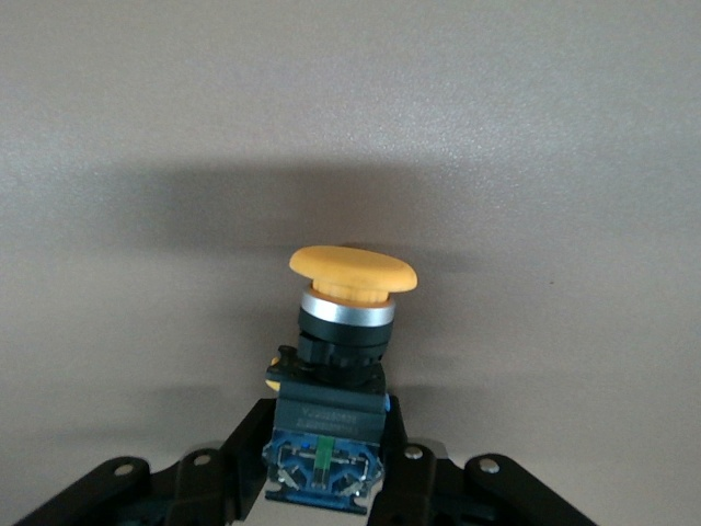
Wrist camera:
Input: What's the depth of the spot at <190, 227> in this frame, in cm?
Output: Depth: 15.0 cm.
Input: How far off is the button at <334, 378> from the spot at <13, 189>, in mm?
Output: 131 mm or so.
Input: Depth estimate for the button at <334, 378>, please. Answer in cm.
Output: 13.5 cm, roughly.
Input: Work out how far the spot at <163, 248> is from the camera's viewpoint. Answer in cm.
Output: Somewhere near 15.1 cm.
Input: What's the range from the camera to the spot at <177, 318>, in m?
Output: About 0.157 m.
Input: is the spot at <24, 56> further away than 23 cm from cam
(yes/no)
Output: no
